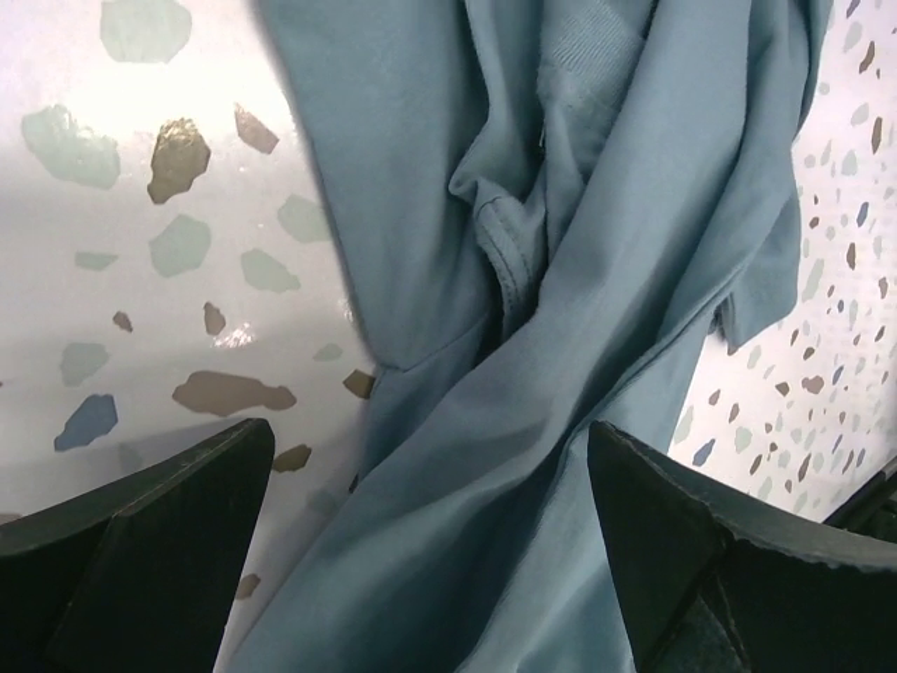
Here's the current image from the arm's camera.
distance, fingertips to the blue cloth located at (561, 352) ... 43mm.
